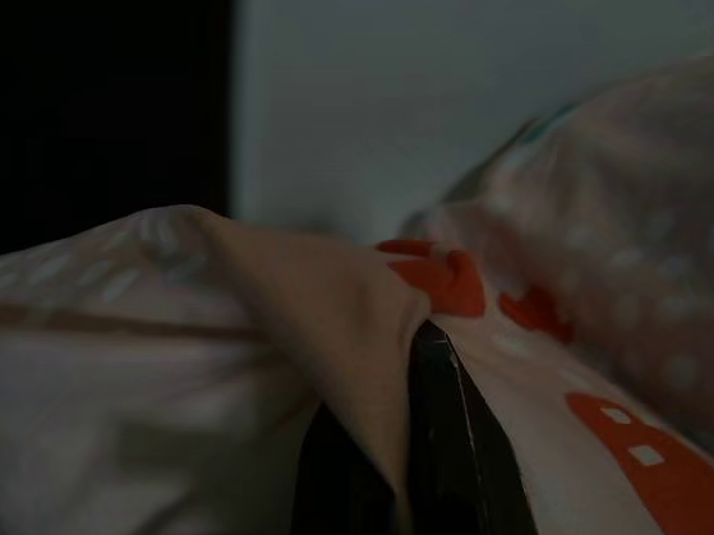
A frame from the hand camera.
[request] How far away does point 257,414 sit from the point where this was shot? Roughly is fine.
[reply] It's roughly 0.11 m from the lens.
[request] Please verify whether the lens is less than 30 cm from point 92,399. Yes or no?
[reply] yes
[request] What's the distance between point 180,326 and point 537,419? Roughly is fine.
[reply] Just about 0.08 m.
